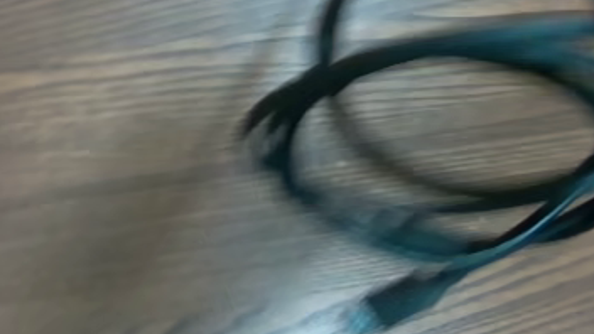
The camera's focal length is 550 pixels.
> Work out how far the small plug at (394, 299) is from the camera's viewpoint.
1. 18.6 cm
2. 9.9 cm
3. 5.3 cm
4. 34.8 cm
4. 34.8 cm
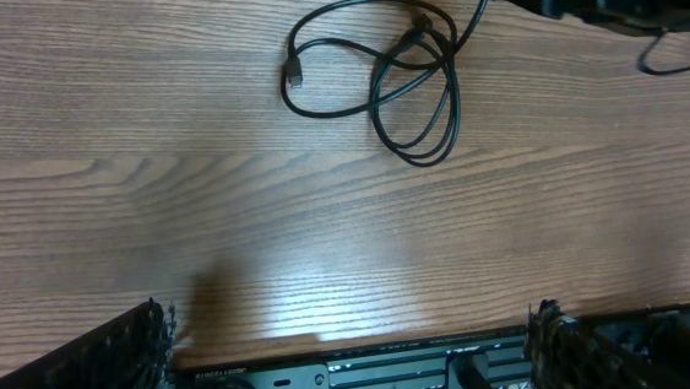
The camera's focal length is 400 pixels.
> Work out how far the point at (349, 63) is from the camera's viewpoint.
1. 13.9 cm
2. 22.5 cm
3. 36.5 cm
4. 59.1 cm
3. 36.5 cm
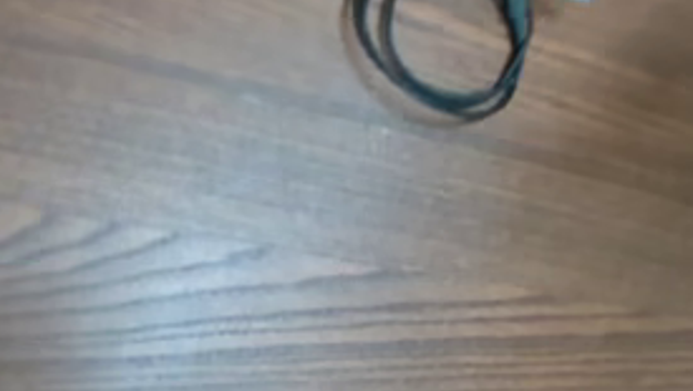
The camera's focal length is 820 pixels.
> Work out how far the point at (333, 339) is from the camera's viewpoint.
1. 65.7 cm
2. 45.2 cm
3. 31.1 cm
2. 45.2 cm
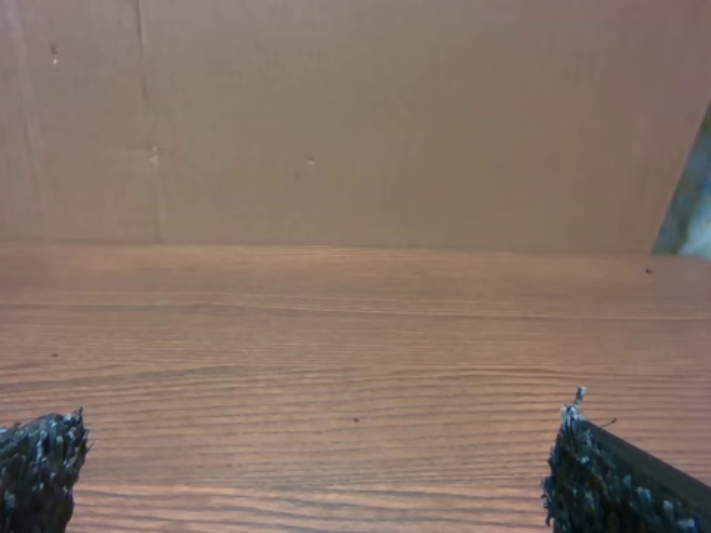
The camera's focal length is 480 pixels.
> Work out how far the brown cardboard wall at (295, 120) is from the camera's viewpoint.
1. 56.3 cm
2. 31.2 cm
1. 56.3 cm
